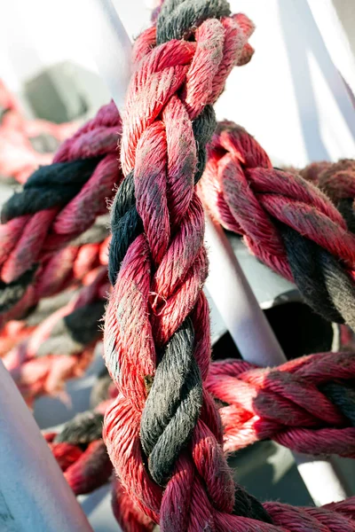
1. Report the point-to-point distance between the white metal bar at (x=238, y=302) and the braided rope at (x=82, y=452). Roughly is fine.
Around 25 centimetres.
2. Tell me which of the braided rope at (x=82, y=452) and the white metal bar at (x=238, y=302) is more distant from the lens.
The braided rope lies farther out.
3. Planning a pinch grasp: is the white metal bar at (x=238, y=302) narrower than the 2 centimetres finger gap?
Nope
